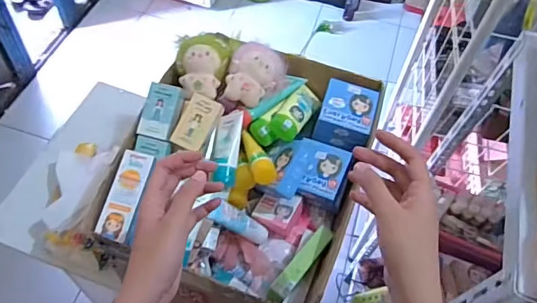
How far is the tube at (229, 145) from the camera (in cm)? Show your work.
Edge pixels: (236, 110), (226, 188)
True size ≈ 11.9 cm
Size in pixels = √((236 - 226)² + (188 - 110)²) = 79 px
Focal length ≈ 460 px
Depth = focal length × true size / size in pixels = 460 × 11.9 / 79 = 69.3 cm
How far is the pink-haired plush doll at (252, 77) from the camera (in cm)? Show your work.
Edge pixels: (250, 42), (250, 108)
True size ≈ 10.5 cm
Size in pixels = 108 - 42 = 66 px
Depth = focal length × true size / size in pixels = 460 × 10.5 / 66 = 73.2 cm
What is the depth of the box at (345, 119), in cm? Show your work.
Edge pixels: (356, 84), (335, 146)
True size ≈ 10.8 cm
Size in pixels = √((356 - 335)² + (146 - 84)²) = 65 px
Depth = focal length × true size / size in pixels = 460 × 10.8 / 65 = 76.4 cm
